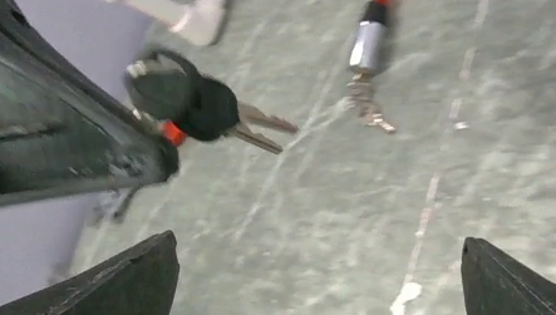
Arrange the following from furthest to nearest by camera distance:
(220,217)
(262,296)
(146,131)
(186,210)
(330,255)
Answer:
(186,210)
(220,217)
(262,296)
(330,255)
(146,131)

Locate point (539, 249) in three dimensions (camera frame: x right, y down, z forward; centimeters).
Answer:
(16.4, 5.8, 32.4)

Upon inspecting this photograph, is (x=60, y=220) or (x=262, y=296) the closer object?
(x=262, y=296)

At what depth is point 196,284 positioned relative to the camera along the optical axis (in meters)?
0.552

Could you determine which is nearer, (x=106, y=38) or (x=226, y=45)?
(x=226, y=45)

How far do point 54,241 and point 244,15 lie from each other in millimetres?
398

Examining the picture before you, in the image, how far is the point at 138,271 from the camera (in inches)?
4.88

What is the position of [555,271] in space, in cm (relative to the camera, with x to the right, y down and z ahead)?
(17.0, 7.0, 31.4)

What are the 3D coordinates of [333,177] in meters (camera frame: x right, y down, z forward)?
(0.048, 0.017, 0.464)

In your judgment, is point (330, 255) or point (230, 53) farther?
point (230, 53)

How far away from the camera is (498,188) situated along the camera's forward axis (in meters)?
0.355

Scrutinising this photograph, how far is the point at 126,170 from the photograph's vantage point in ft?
0.609

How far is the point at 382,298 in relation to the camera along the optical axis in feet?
1.299

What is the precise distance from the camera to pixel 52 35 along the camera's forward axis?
723mm

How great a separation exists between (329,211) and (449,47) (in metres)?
0.165

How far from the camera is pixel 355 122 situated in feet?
1.518

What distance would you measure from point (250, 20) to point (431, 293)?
1.219 feet

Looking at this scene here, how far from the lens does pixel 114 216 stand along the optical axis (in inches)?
27.19

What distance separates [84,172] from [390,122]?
0.294 m

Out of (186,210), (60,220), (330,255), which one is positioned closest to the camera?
(330,255)

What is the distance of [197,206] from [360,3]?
0.870 feet

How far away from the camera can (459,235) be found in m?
0.366

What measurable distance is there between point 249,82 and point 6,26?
389 millimetres
